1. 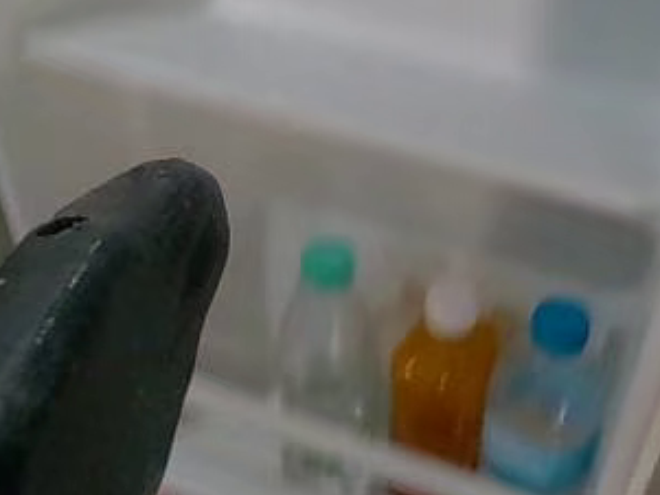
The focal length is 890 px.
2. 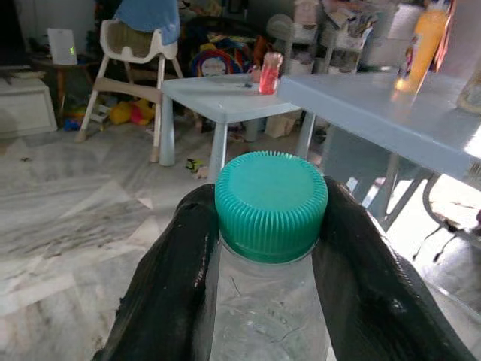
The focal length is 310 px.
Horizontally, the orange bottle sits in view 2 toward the right.
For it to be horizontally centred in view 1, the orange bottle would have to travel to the left.
